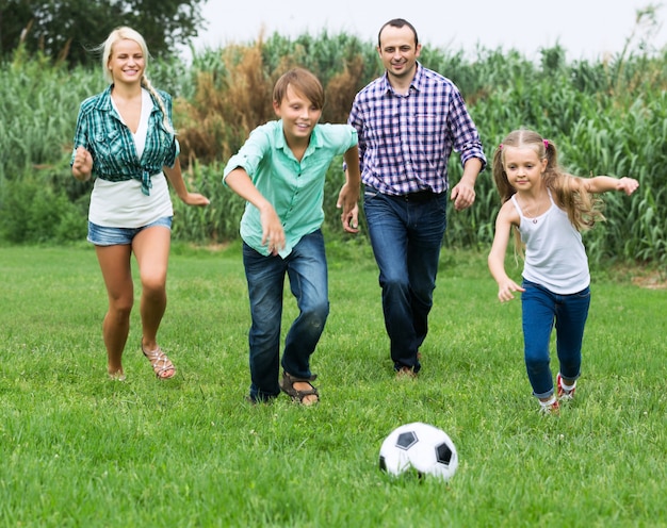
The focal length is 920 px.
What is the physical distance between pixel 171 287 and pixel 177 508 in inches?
329

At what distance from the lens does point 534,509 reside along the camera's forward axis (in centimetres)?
353

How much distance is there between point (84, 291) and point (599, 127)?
7.87 meters

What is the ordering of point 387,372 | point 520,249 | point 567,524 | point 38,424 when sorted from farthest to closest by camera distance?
point 387,372 > point 520,249 > point 38,424 > point 567,524

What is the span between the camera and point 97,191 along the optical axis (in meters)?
6.03

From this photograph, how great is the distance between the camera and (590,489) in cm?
374

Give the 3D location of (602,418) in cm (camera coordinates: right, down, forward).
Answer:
(146, 84, 498)

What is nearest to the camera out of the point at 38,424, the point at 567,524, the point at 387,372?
the point at 567,524

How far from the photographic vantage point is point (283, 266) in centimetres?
541

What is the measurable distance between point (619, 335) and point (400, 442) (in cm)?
443

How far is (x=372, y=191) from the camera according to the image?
6.66 m

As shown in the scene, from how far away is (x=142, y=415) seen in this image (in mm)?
4953

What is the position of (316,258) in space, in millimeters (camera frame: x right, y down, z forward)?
(-96, -34, 5359)

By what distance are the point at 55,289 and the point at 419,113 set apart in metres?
6.57

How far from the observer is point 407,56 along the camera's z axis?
20.8 feet

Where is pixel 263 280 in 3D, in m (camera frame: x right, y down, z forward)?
(-0.41, 0.10, 5.34)

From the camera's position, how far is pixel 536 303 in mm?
5211

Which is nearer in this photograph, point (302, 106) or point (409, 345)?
point (302, 106)

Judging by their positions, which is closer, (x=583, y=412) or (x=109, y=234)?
(x=583, y=412)

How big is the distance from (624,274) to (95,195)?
853 cm

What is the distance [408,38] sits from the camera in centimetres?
632

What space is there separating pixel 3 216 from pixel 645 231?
500 inches

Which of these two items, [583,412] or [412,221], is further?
[412,221]
